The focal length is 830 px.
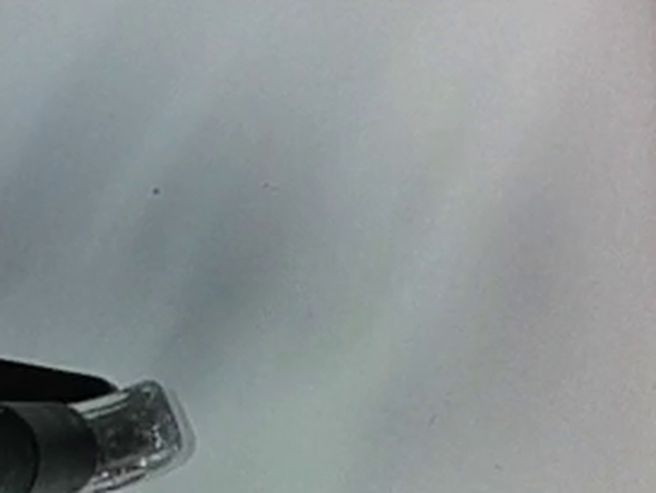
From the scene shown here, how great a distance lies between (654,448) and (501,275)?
0.11 m

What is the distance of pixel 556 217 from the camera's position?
1.376ft

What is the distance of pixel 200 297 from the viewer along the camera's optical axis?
1.415ft

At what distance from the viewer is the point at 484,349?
0.40 meters

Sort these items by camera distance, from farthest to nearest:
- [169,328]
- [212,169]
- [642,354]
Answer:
[212,169] → [169,328] → [642,354]

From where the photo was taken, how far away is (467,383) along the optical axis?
39.3cm

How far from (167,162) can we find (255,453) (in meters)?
0.17

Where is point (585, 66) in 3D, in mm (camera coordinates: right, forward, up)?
(147, 451, 102)

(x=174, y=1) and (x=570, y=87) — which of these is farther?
(x=174, y=1)

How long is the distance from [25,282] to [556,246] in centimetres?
29.2

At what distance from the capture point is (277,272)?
430 millimetres

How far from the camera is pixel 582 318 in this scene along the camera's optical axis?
39.7 centimetres

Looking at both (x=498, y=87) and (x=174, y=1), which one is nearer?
(x=498, y=87)

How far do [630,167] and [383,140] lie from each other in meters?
0.14

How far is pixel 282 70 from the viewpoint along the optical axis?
0.48 m

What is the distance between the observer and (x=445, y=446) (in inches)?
15.11

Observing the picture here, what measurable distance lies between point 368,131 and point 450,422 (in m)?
0.16

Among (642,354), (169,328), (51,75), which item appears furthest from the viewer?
(51,75)

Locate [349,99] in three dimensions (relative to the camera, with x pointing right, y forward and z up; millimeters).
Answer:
(13, 464, 82)

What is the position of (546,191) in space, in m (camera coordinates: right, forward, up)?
(0.115, 0.426, 0.030)

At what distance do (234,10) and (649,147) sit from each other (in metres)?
0.26

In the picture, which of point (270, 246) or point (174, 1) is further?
point (174, 1)

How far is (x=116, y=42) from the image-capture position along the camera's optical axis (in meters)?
0.51
